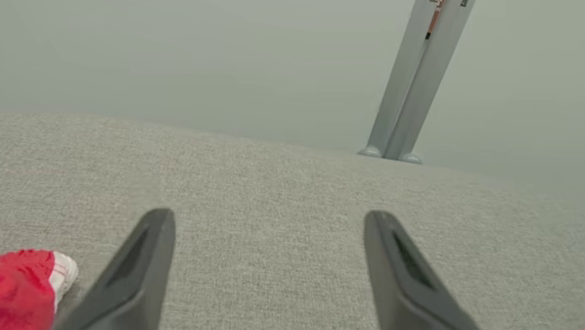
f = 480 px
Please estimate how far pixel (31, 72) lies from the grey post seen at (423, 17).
55.5 cm.
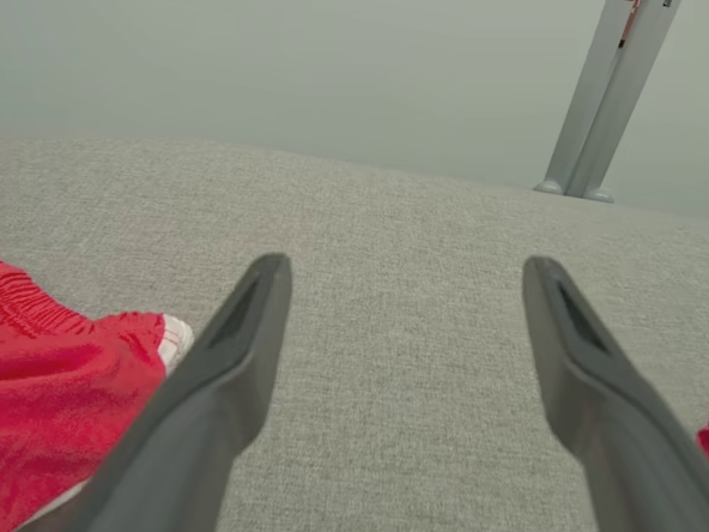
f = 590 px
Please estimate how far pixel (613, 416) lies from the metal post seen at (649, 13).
67.0 cm.
